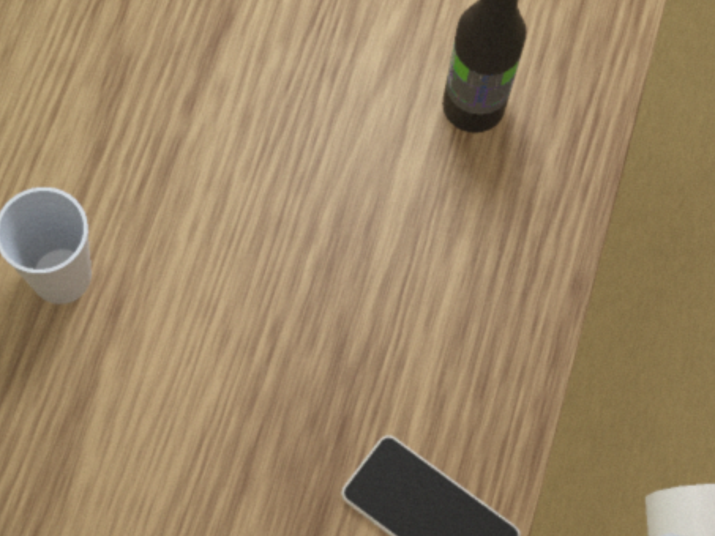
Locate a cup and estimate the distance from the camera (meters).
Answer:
[46, 241], 1.326 meters

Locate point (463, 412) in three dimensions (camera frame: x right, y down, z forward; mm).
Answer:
(93, 127, 1310)

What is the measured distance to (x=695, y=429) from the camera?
6.814 ft

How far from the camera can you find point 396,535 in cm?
126.2

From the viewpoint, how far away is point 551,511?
2029 mm

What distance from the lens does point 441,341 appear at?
133.2cm

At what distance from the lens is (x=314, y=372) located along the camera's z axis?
1.318 metres

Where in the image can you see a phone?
[431, 514]

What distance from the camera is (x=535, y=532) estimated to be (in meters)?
2.018

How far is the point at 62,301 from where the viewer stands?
4.346 ft

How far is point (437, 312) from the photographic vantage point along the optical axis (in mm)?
1342

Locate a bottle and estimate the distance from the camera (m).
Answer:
(486, 51), 1.267 m

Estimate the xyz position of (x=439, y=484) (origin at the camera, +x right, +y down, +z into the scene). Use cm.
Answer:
(7.1, 18.7, 127.8)
